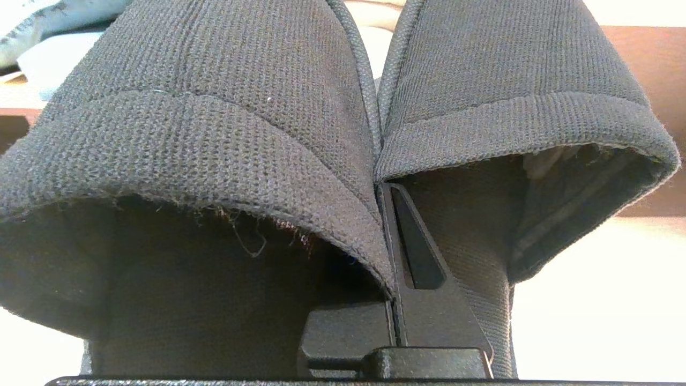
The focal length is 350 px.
**Tell me how far into the scene point (633,295) sits, measured from the camera.**
Around 841 millimeters.

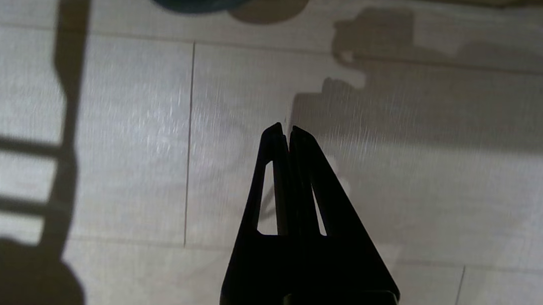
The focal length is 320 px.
**Tell me how far into the scene point (249,159) sits, measured from the camera.**
Around 303 millimeters.

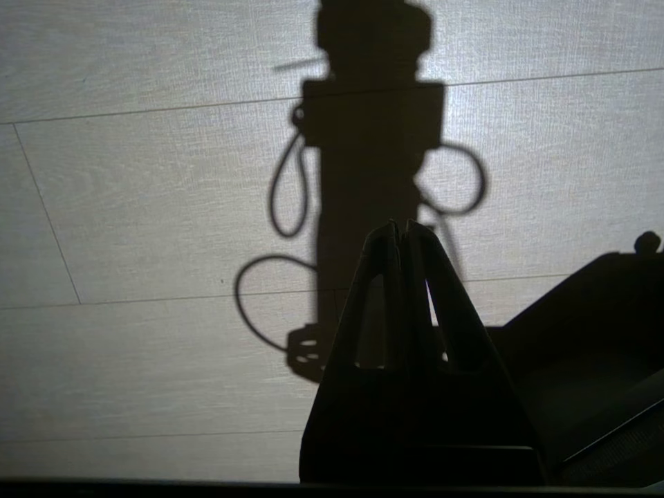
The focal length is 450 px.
**Tell me how far into the scene point (637,280) sits, measured from the camera.**
Around 449 millimeters.

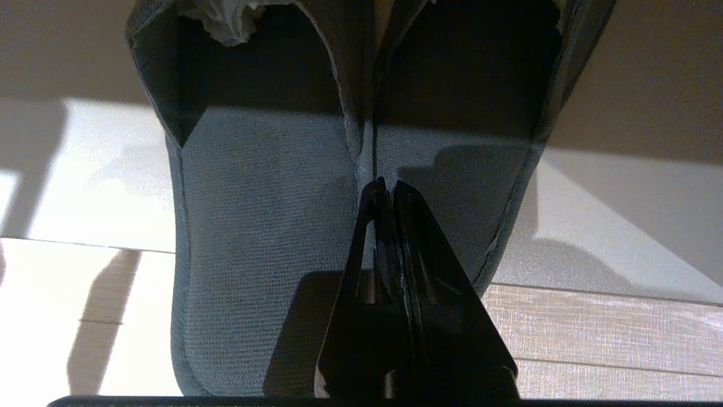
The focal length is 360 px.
**Tell me how far into the scene point (231,37) sits, measured from the camera.**
Around 162 millimeters.

